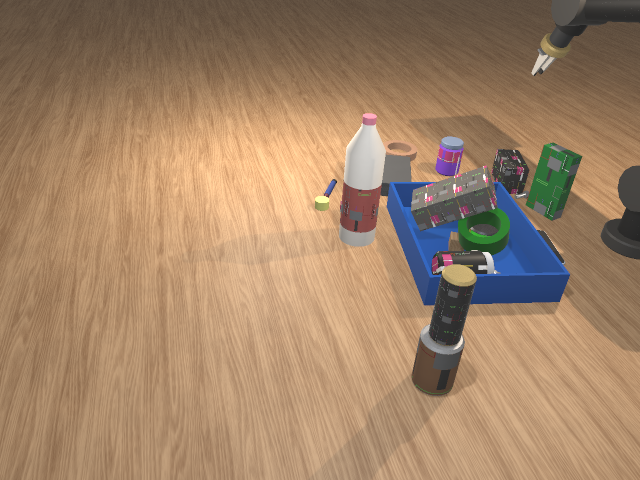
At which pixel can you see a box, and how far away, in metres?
(453, 198), 1.242 metres

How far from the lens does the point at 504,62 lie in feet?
8.77

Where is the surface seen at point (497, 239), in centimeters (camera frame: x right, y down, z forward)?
(39.2, -0.1, 122.3)

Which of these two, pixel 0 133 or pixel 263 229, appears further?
pixel 0 133

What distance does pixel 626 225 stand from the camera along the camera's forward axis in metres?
1.35

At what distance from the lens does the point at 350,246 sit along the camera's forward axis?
4.336ft

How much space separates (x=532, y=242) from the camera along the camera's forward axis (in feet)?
4.23

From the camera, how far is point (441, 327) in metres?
0.89

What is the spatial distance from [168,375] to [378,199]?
0.60 m

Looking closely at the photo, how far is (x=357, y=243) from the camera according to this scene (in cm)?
131.8

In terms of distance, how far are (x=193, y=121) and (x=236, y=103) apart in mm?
224

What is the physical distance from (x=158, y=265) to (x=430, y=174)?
0.85 meters

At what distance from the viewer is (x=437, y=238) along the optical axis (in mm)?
1365

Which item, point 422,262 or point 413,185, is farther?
point 413,185

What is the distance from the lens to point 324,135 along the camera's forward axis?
184.9 cm

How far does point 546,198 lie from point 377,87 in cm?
102.9

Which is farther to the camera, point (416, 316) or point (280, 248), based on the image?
point (280, 248)

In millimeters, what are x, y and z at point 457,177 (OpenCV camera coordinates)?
(324, -147, 1304)
